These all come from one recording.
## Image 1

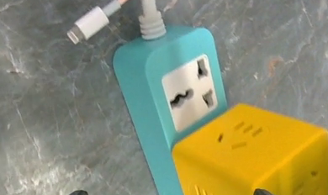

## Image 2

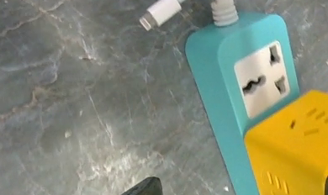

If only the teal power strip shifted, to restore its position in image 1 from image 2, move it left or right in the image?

left

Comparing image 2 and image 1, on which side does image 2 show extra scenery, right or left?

left

